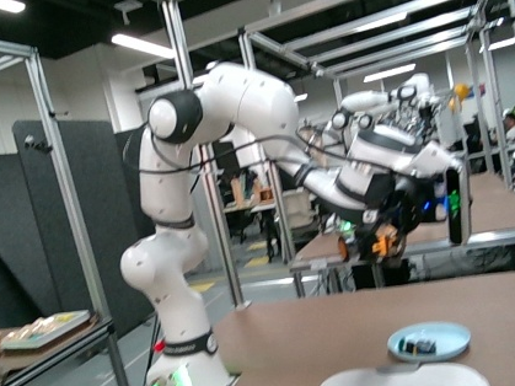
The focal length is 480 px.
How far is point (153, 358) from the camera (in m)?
1.205
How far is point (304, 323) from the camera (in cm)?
145.4
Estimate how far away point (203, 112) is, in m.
0.924
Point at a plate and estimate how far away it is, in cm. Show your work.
Location: (450, 336)
Edges: (389, 342), (468, 342)
Apparent size = 468 - 389 = 79 px
Physical size ≈ 17.9 cm
Depth = focal length × physical size / apparent size = 480 × 17.9 / 79 = 108.8 cm
